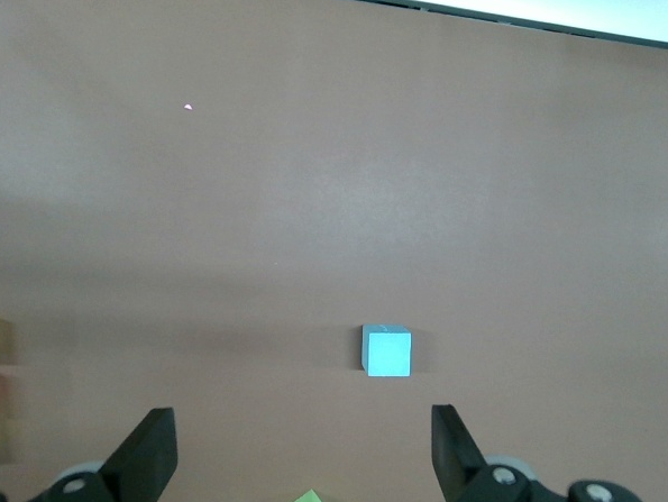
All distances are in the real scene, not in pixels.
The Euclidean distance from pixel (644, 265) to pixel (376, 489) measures 55 centimeters.
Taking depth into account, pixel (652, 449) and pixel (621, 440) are 6 centimeters apart.
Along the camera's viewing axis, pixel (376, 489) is 66 centimeters out.
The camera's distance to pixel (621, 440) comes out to 69 centimeters.
